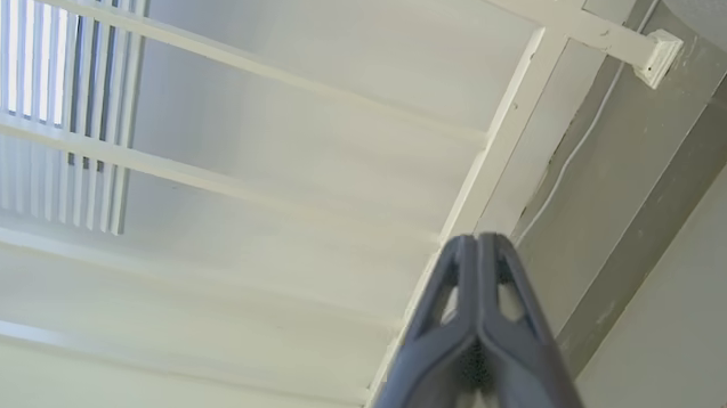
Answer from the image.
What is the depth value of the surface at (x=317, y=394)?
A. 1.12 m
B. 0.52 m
A
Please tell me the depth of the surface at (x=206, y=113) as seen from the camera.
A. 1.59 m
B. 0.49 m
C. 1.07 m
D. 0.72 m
C
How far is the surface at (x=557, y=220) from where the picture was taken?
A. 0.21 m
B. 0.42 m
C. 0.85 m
C
